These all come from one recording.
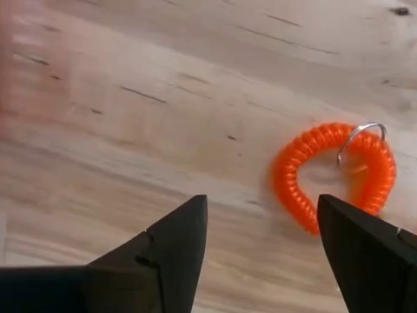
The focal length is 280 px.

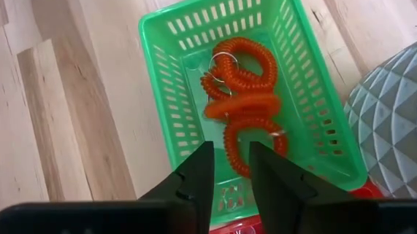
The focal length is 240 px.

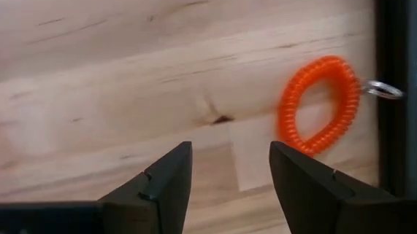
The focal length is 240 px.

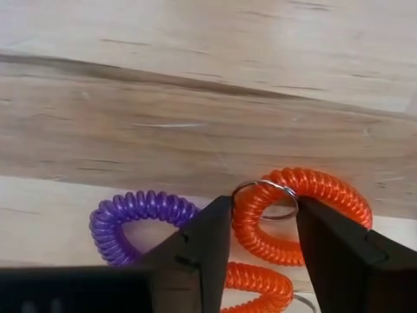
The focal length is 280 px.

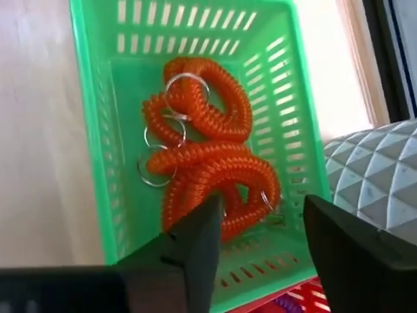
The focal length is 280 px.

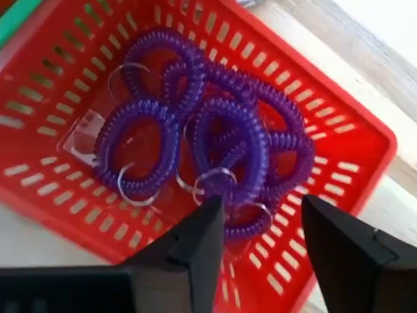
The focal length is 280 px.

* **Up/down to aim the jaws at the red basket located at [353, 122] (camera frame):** Up
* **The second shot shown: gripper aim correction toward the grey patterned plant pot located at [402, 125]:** Right 3 in and up 0 in
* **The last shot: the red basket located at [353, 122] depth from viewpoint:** 6 in
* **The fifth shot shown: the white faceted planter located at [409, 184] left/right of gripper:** Right
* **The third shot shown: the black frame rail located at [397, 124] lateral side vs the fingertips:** Right
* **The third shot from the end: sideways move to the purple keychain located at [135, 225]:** Left 2 in
